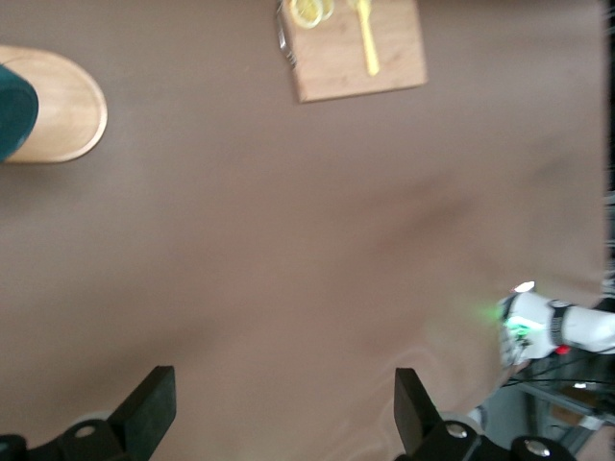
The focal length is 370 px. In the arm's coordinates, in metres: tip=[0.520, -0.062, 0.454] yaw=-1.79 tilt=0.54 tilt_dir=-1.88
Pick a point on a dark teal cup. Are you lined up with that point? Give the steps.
Dark teal cup: pixel (17, 95)
Going straight down, the gripper lands at: (144, 244)
Error right in the image ≈ -0.107 m
Error up in the image ≈ 0.153 m
Image right, in the arm's axes = (cos(yaw), sin(yaw)) = (cos(-1.79), sin(-1.79)) = (-0.217, -0.976)
Image up, in the arm's axes = (-sin(yaw), cos(yaw)) = (0.976, -0.217)
Move = error right · image right + error up · image up = -0.107 · (-0.217, -0.976) + 0.153 · (0.976, -0.217) = (0.173, 0.071) m
Goal = tip + move = (0.520, -0.062) + (0.173, 0.071) = (0.693, 0.009) m
Length of the move = √(0.173² + 0.071²) = 0.187 m
Lined up (within 0.02 m)? 0.187 ≥ 0.02, so no
